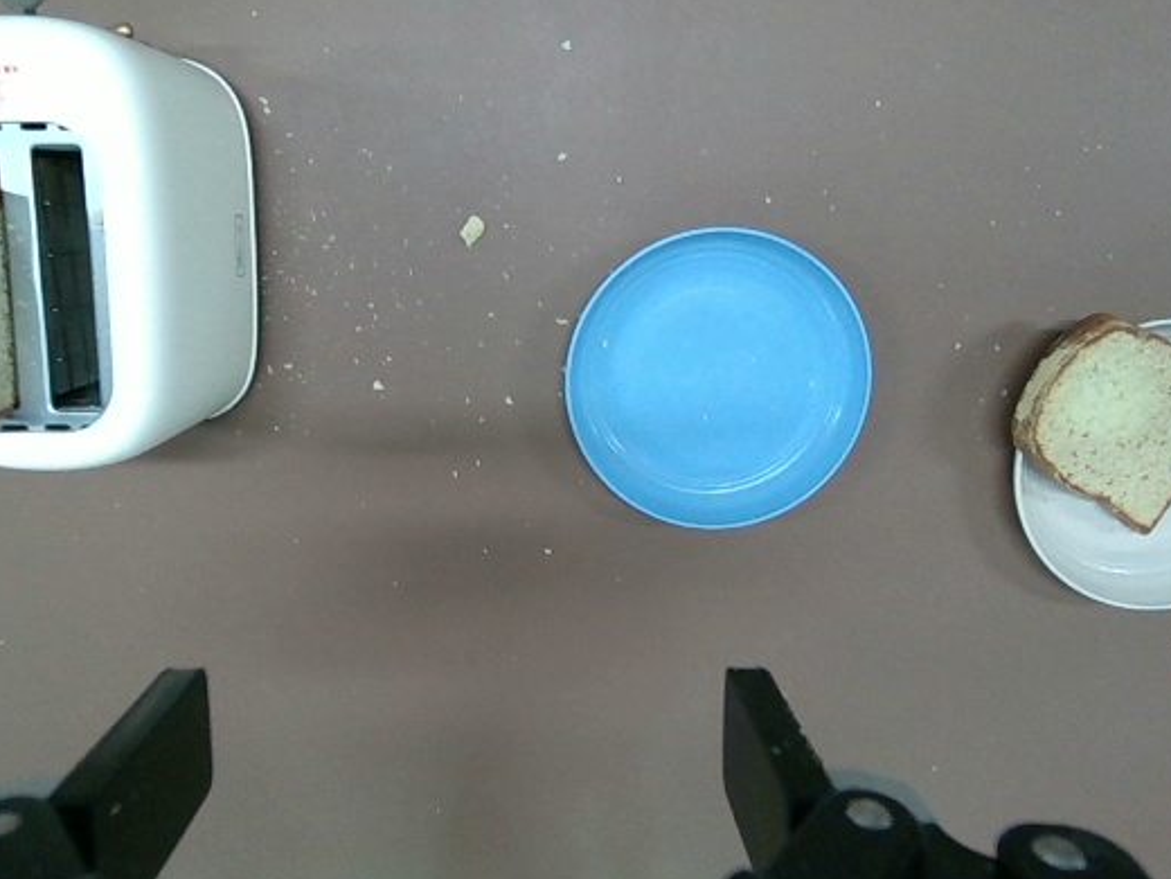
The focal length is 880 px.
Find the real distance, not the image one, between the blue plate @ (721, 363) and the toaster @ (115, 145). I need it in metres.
0.381 meters
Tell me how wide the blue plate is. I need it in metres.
0.199 meters
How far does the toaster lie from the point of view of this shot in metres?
0.411 meters
